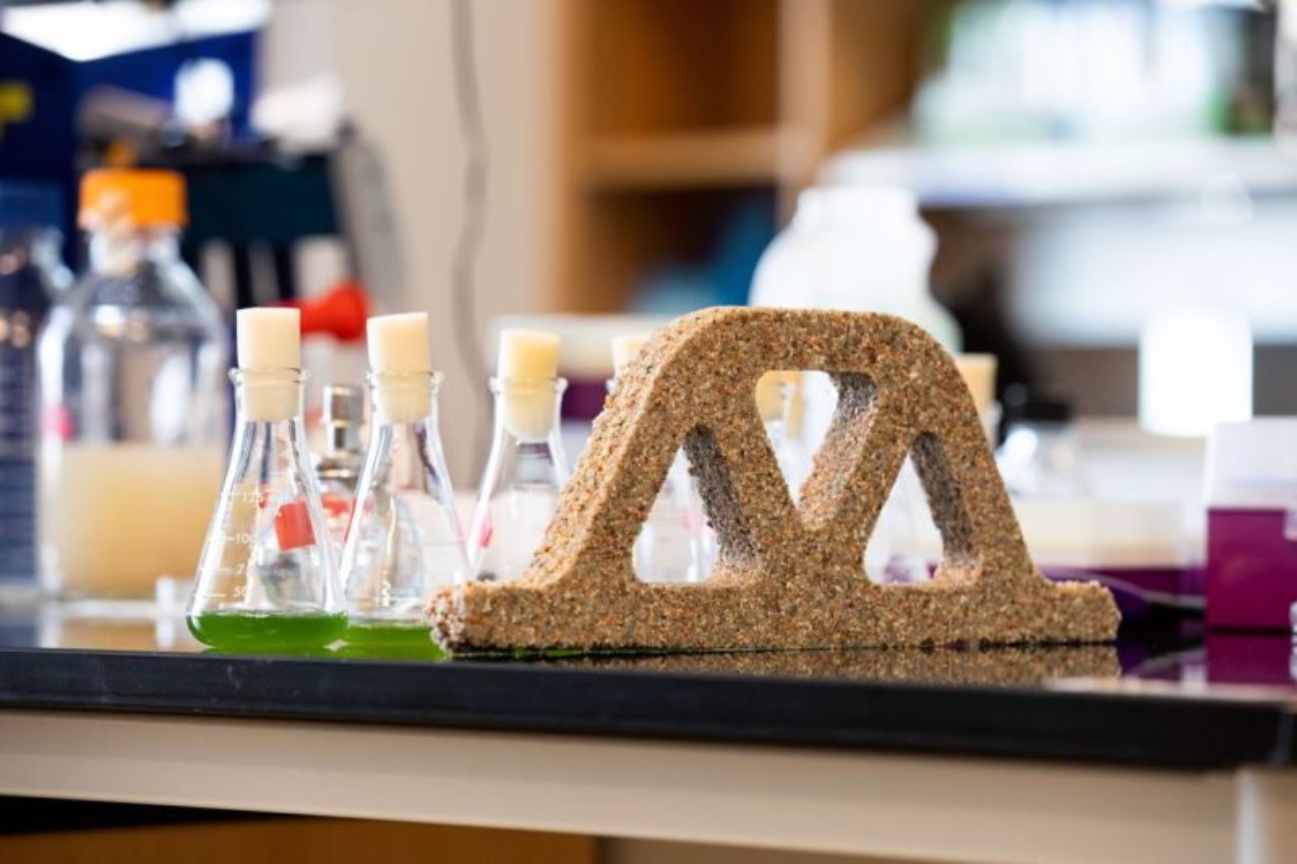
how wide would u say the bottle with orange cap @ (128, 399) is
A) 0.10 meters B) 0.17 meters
A)
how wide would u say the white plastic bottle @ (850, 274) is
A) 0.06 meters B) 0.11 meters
B)
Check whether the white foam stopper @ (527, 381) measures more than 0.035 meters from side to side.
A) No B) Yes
A)
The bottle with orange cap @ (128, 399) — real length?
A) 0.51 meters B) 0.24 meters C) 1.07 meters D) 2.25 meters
B)
